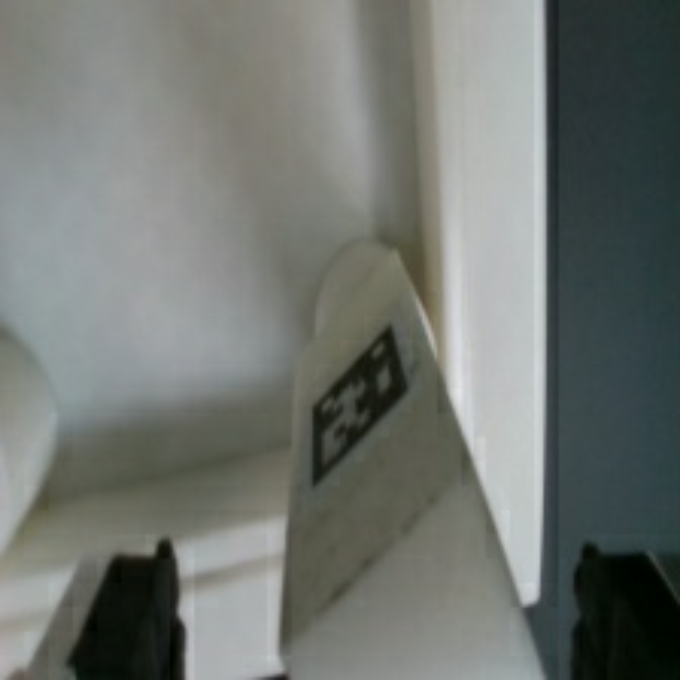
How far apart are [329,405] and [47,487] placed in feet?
0.355

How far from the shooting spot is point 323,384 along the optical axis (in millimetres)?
113

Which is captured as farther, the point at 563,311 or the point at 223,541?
the point at 563,311

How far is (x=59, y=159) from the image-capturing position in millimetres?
139

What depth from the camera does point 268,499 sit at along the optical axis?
141 millimetres

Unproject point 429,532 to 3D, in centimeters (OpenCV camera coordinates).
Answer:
(1.2, 1.5, 6.6)

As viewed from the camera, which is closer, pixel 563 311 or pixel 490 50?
pixel 490 50

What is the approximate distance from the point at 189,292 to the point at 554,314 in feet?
0.387

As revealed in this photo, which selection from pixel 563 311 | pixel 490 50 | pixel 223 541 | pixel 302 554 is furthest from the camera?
pixel 563 311

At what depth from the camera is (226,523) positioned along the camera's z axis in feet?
0.452

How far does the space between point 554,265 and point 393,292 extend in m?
0.066

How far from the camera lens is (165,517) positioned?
5.64 inches

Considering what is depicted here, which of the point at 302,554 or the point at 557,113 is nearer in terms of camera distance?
the point at 302,554

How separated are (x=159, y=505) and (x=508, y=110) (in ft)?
0.386

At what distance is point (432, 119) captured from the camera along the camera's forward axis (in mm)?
122

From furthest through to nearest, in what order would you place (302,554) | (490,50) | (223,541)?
(223,541)
(490,50)
(302,554)

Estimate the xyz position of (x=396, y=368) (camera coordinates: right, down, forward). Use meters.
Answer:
(0.010, 0.004, 0.097)

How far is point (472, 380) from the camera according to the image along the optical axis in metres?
0.132

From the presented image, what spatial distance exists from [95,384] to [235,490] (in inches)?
1.92

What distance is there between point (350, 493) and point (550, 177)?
4.13 inches

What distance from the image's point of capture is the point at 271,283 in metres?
0.149

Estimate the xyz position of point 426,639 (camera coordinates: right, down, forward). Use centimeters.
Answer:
(1.2, 2.5, 6.9)

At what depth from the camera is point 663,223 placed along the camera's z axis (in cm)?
15.7
